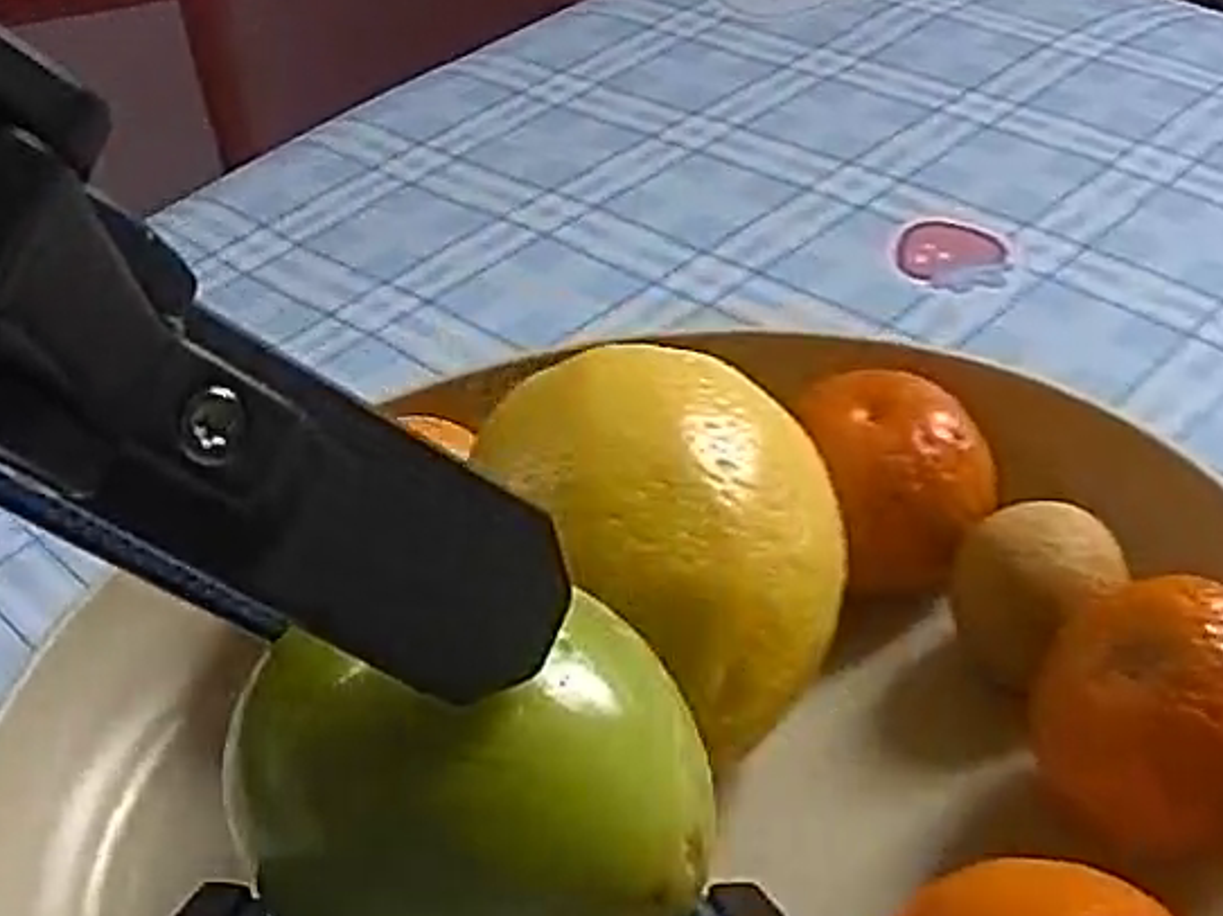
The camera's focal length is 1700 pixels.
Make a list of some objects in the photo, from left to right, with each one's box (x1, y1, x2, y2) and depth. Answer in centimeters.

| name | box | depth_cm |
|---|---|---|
| yellow fruit | [474, 343, 846, 769] | 21.2 |
| yellow fruit | [950, 501, 1128, 693] | 23.1 |

